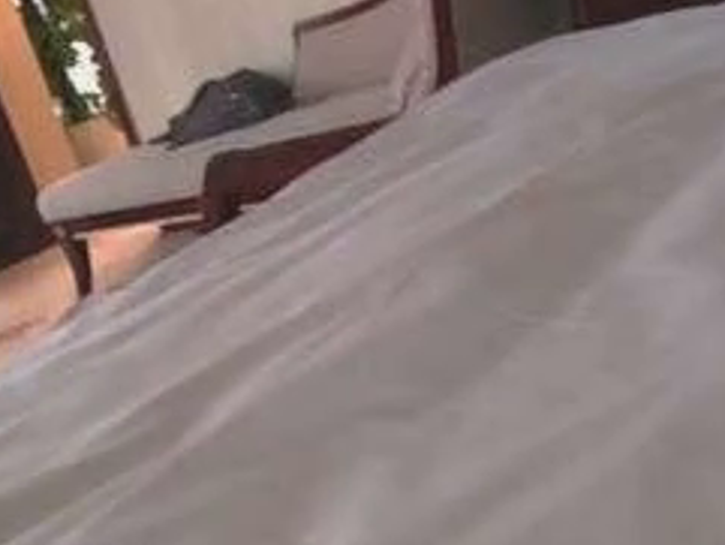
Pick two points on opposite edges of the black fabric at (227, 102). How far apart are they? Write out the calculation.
True size: about 42.8 cm
Edge pixels: (170, 122), (287, 83)
Apparent size = sqrt((287 - 170)^2 + (122 - 83)^2) = 123 px
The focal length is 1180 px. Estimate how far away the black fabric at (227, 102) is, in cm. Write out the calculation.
Depth = focal length * true size / apparent size = 1180 * 42.8 / 123 = 410.6 cm
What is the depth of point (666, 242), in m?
0.583
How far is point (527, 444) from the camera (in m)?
0.421
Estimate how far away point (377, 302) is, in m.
0.617
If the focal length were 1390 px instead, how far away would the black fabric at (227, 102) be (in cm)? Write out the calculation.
Depth = focal length * true size / apparent size = 1390 * 42.8 / 123 = 483.7 cm
